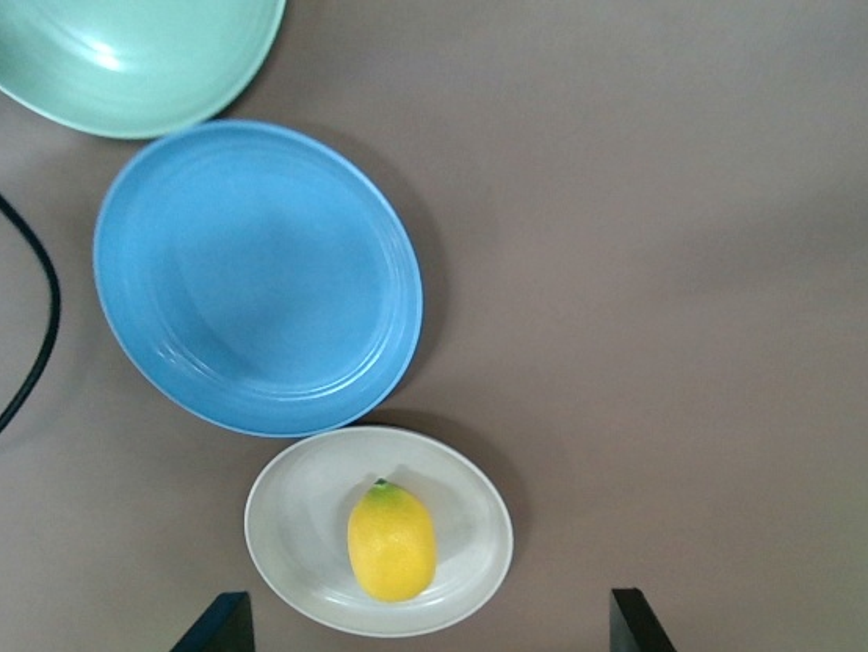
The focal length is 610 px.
The horizontal direction the lemon must move in the image to reach the blue plate at (259, 281) is left.
Looking at the image, the blue plate at (259, 281) is positioned relative to the lemon in this vertical direction: up.
